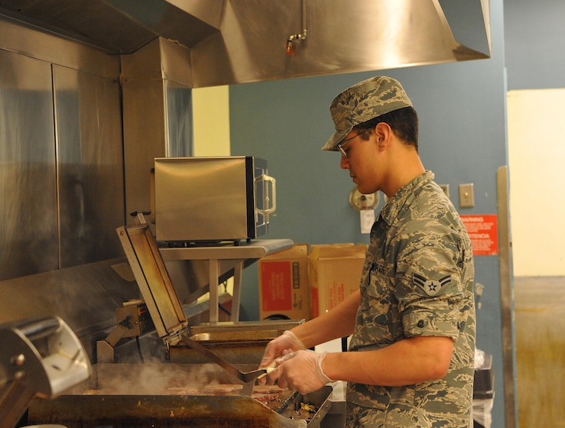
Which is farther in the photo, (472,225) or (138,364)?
(472,225)

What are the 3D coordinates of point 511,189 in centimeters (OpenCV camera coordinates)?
(153, -17, 442)

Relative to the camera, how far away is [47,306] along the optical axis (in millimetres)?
2130

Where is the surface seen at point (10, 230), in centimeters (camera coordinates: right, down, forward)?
(-88, 5, 215)

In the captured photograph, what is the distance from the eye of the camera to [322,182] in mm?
3990

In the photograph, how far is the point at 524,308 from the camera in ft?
14.7

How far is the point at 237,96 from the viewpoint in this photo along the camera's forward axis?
4.07m

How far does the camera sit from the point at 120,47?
278 centimetres

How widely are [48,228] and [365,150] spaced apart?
1.21m

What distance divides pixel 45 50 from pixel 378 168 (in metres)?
1.32

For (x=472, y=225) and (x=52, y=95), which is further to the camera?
(x=472, y=225)

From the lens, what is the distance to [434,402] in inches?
64.8

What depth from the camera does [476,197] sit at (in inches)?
149

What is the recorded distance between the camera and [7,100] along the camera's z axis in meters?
2.17

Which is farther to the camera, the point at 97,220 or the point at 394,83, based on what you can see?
the point at 97,220

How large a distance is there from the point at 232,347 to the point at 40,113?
1.07 meters

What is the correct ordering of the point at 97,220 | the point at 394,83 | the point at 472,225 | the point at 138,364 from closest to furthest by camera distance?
the point at 394,83 < the point at 138,364 < the point at 97,220 < the point at 472,225

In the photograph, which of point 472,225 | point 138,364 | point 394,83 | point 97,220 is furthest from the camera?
point 472,225

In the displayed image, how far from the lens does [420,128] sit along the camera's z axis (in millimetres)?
3842

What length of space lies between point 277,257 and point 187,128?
104 centimetres

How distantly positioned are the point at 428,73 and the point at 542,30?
3.82ft

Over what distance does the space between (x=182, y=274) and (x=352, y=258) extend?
1060 millimetres

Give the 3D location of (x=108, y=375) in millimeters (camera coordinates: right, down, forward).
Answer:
(-589, 546, 2237)
